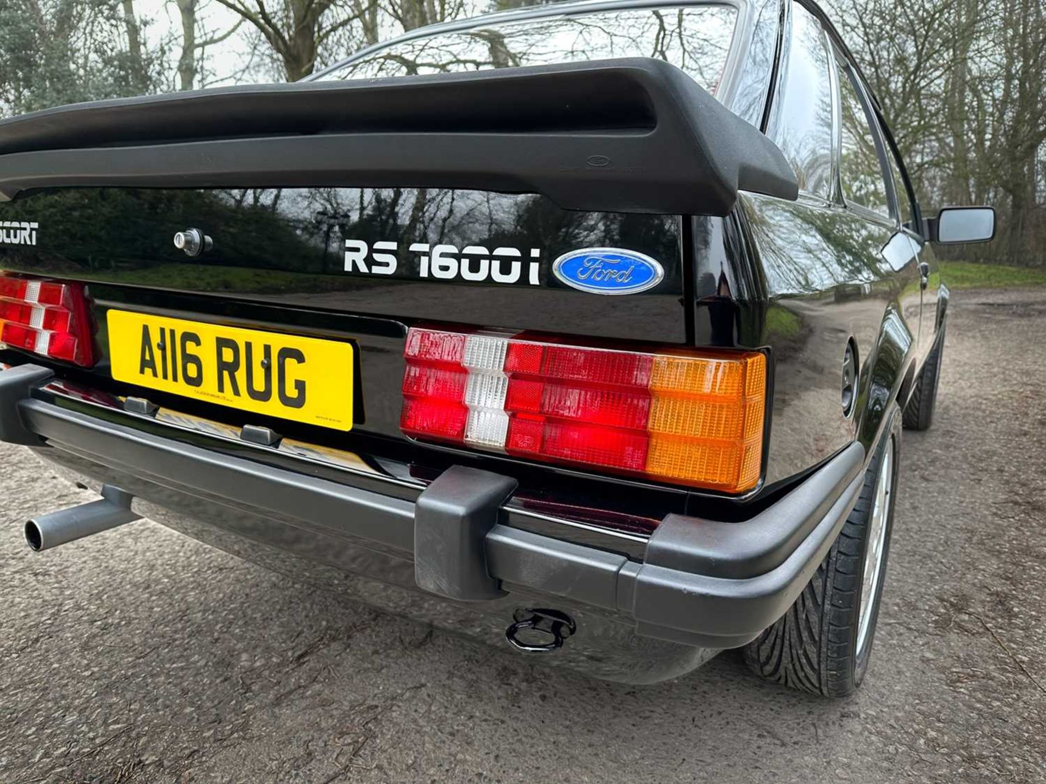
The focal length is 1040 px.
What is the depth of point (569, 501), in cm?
110.7
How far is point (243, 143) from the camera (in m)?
1.183
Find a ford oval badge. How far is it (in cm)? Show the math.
Position in the image: (608, 271)
Endpoints: (552, 267), (663, 274)
Span in the image = √((663 - 552)² + (274 - 267)²) = 111 px
Physical span ≈ 11.2 cm
Distance from the camera = focal length · physical span / span in the image = 1040 · 11.2 / 111 = 104.9 cm
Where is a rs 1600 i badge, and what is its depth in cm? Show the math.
Position in the image: (444, 262)
Endpoints: (345, 256), (540, 267)
Span in the image = √((540 - 345)² + (267 - 256)²) = 195 px
Physical span ≈ 21.2 cm
Distance from the camera = focal length · physical span / span in the image = 1040 · 21.2 / 195 = 113.1 cm
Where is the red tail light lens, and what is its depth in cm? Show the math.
Position in the image: (592, 406)
Endpoints: (404, 381), (761, 429)
Span in the image = √((761 - 404)² + (429 - 381)²) = 360 px
Physical span ≈ 38.3 cm
Distance from the camera = focal length · physical span / span in the image = 1040 · 38.3 / 360 = 110.6 cm
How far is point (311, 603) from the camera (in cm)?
183.9
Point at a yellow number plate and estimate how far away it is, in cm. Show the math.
Position in the image: (235, 367)
Endpoints: (110, 340), (351, 390)
Span in the image = √((351 - 110)² + (390 - 340)²) = 246 px
Physical span ≈ 30.6 cm
Distance from the camera = focal length · physical span / span in the image = 1040 · 30.6 / 246 = 129.4 cm
